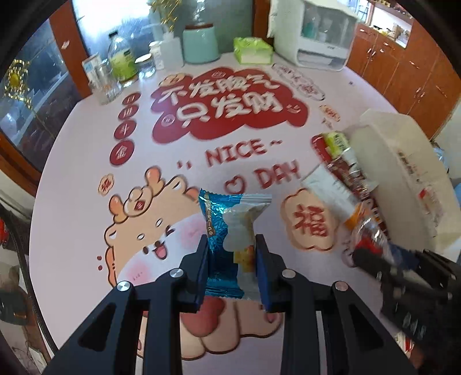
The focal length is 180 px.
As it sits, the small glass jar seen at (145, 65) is 64 millimeters tall.
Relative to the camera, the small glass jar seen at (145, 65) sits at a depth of 387 millimeters.
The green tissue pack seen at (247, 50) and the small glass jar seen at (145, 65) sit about 311 millimeters from each other.
